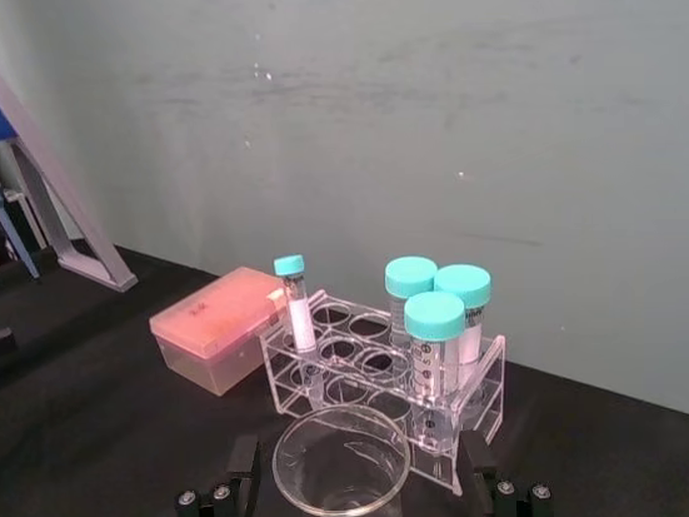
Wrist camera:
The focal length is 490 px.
Farther one, point (59, 503) or point (595, 167)? point (595, 167)
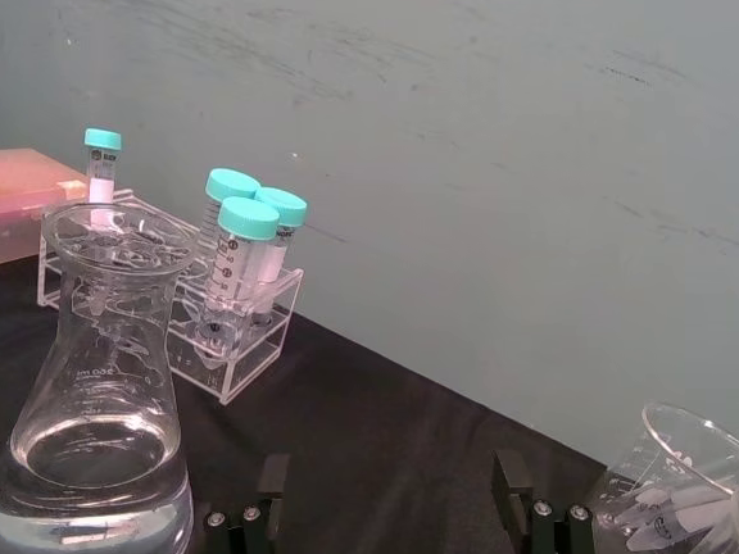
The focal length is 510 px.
Farther one, point (475, 12) or point (470, 317)? point (470, 317)
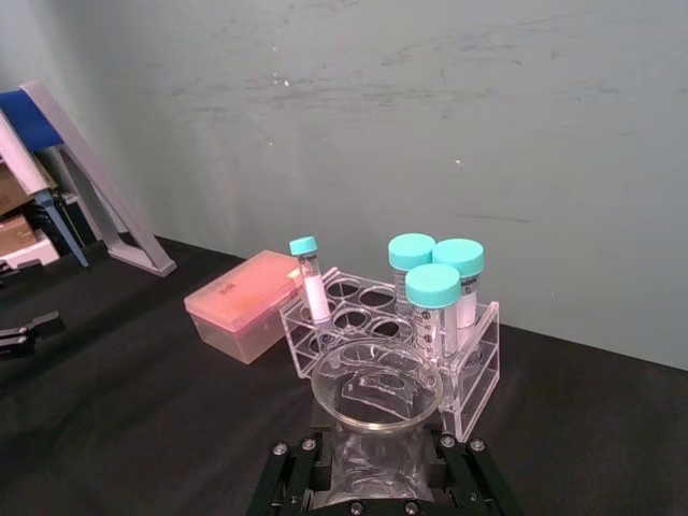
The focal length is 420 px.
Farther one, point (319, 291) or point (642, 92)? point (642, 92)
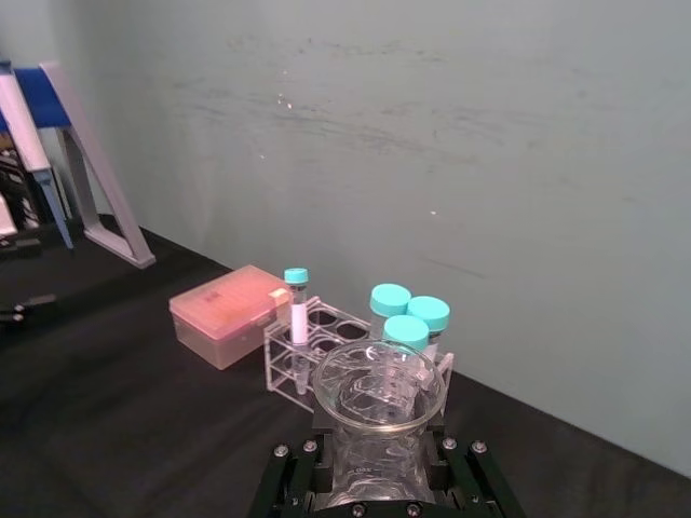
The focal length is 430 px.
Farther one, point (164, 206) or point (157, 305)? point (164, 206)
